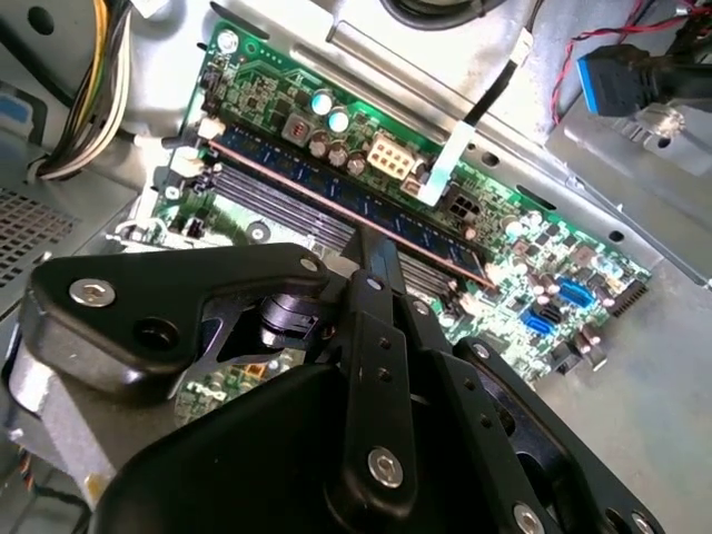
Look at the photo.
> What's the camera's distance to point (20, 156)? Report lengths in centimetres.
roughly 19.3 centimetres
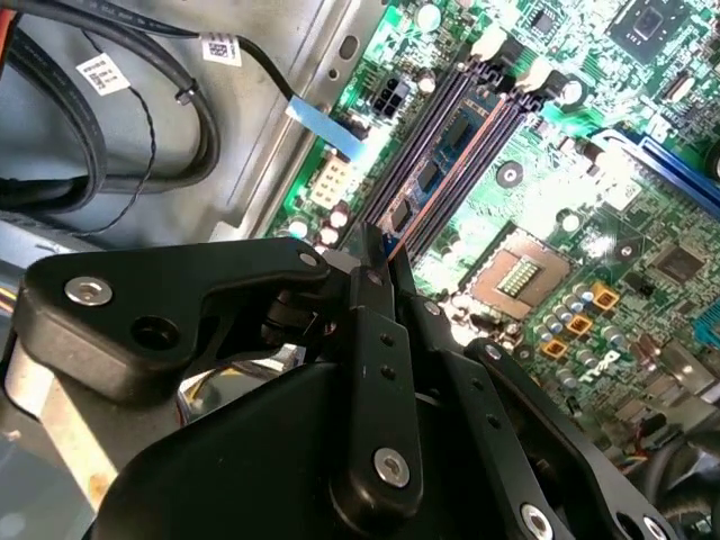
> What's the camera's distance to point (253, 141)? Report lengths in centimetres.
roughly 19.6 centimetres
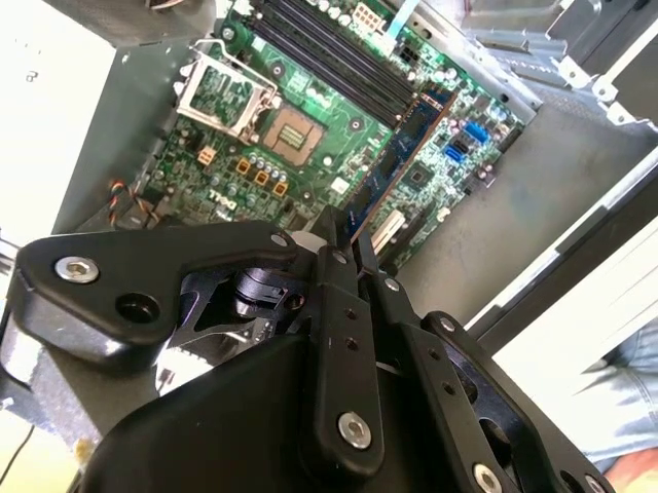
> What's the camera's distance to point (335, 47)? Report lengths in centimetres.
roughly 30.3 centimetres
